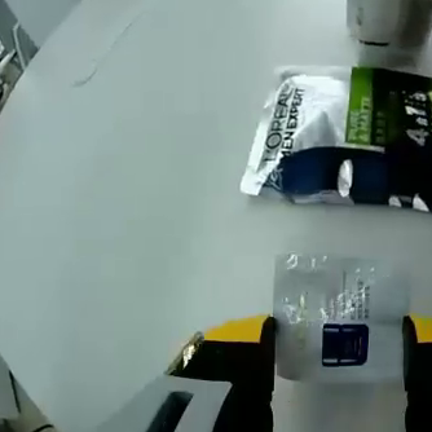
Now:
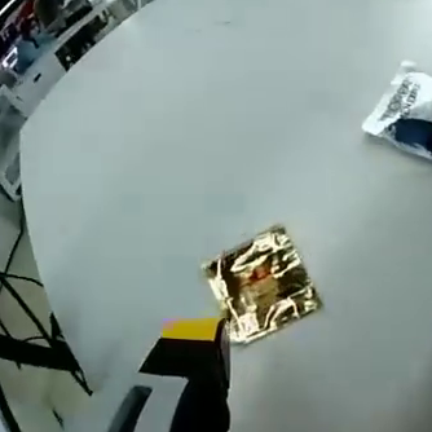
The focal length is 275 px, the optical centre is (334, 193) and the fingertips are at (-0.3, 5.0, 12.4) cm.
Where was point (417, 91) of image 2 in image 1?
[298, 106]
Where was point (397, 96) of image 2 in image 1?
[275, 123]
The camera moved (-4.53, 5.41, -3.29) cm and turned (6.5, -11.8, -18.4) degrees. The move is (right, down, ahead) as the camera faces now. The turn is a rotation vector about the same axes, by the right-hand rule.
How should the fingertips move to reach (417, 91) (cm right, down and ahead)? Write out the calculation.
Match in image 1: (298, 106)
Lens distortion: too large to triangulate
Depth ≈ 23.6 cm
Right of the camera ≈ 7.7 cm
Down from the camera ≈ -9.6 cm
Offset = (right, down, depth) − fingertips = (7.7, -9.6, 23.6) − (-0.3, 5.0, 12.4) = (8.0, -14.6, 11.2) cm
Between the fingers? no
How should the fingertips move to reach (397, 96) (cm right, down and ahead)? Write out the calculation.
Match in image 1: (275, 123)
Lens distortion: too large to triangulate
Depth ≈ 23.3 cm
Right of the camera ≈ 5.7 cm
Down from the camera ≈ -8.8 cm
Offset = (right, down, depth) − fingertips = (5.7, -8.8, 23.3) − (-0.3, 5.0, 12.4) = (6.0, -13.8, 10.9) cm
Between the fingers? no
